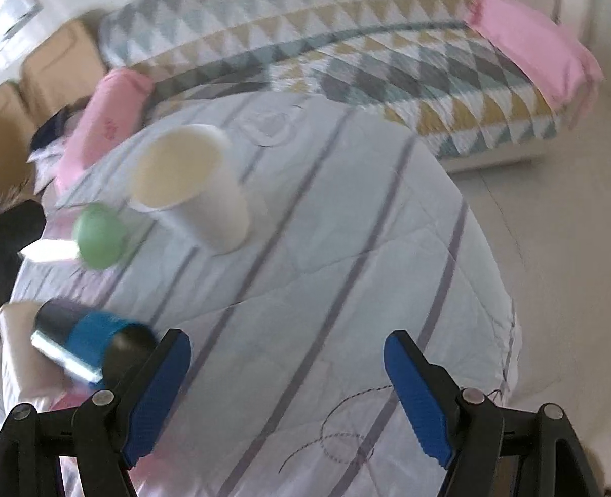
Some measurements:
Query: Tell me the distance between the camera and the round tabletop at (x=342, y=261). Give it in m. Answer in a sentence.
Result: In camera coordinates, the round tabletop at (x=342, y=261) has a depth of 0.219 metres.
Query: Tell me the distance between the camera and the spot at pixel (x=373, y=343). Give it in m. Answer in a sentence.
Result: In camera coordinates, the spot at pixel (x=373, y=343) has a depth of 0.189 metres.
Query: Tell me the distance between the camera and the spot at pixel (x=361, y=202). Give it in m. Answer in a sentence.
Result: In camera coordinates, the spot at pixel (x=361, y=202) has a depth of 0.238 metres.
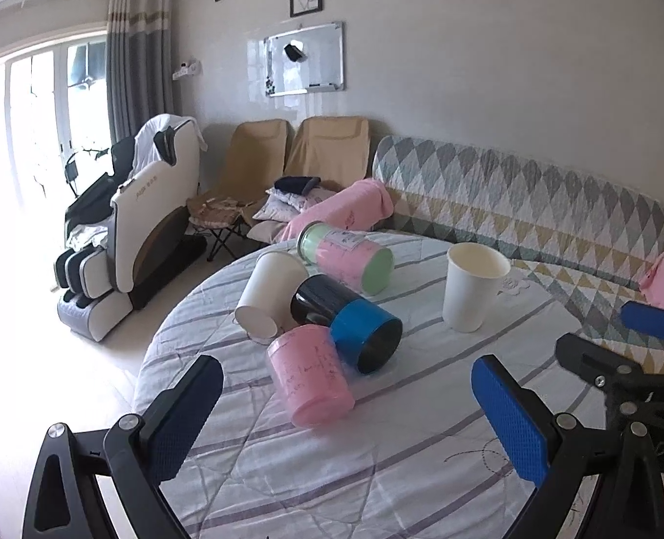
Query: Tell me the distance between the camera and the pink cup at (x=310, y=382). Give it in m. Answer in a sentence.
Result: In camera coordinates, the pink cup at (x=310, y=382) has a depth of 0.216 metres.
Query: Tell me the distance between the camera and the massage chair at (x=142, y=223). Give it in m. Answer in a sentence.
Result: In camera coordinates, the massage chair at (x=142, y=223) has a depth of 1.401 metres.
Query: Tell me the distance between the camera and the table at (x=376, y=487). Give it in m. Answer in a sentence.
Result: In camera coordinates, the table at (x=376, y=487) has a depth of 0.180 metres.
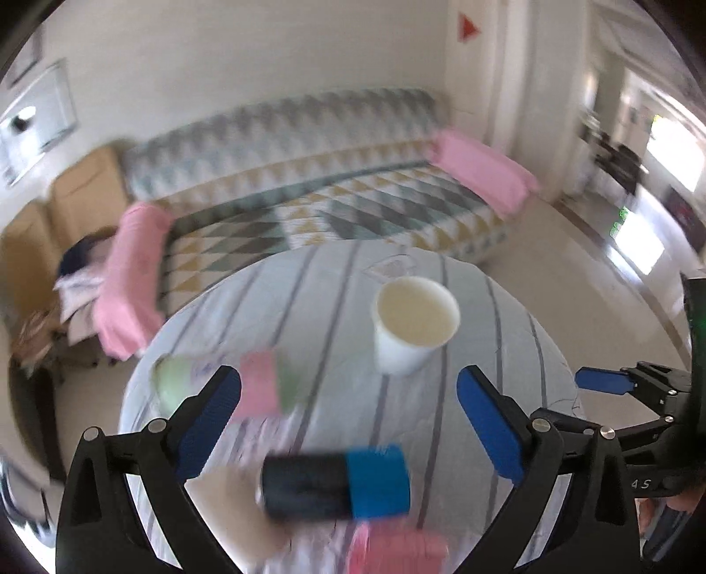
Query: Tell me the distance between the camera and the dark-and-blue cylinder at (x=335, y=483). Give it in m. Answer in a sentence.
Result: In camera coordinates, the dark-and-blue cylinder at (x=335, y=483) has a depth of 0.155 metres.
Query: Tell me the distance between the camera and the green-and-pink cup at (x=259, y=384). Give it in m. Answer in a sentence.
Result: In camera coordinates, the green-and-pink cup at (x=259, y=384) has a depth of 0.207 metres.
Query: Tell me the distance between the camera and the paper cup at (x=413, y=329). Give it in m. Answer in a sentence.
Result: In camera coordinates, the paper cup at (x=413, y=329) has a depth of 0.218 metres.
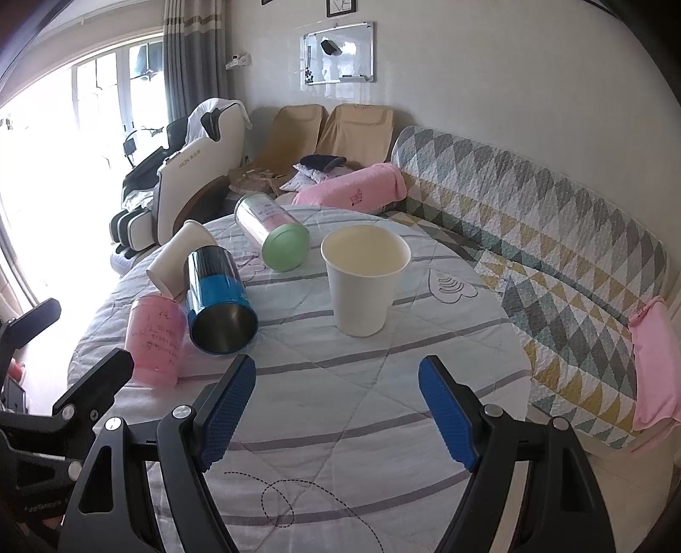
Query: Tell me the distance between the camera and the white paper cup at (x=177, y=260). Give it in m. Answer in a sentence.
Result: In camera coordinates, the white paper cup at (x=177, y=260) has a depth of 0.269 metres.
Query: Tell me the distance between the camera and the spot at pixel (x=393, y=187). Give it in m. Answer in a sentence.
Result: In camera coordinates, the spot at pixel (x=393, y=187) has a depth of 1.177 metres.
Query: Tell me the distance between the camera and the spot at pixel (x=294, y=384). Give it in m. Answer in a sentence.
Result: In camera coordinates, the spot at pixel (x=294, y=384) has a depth of 0.208 metres.
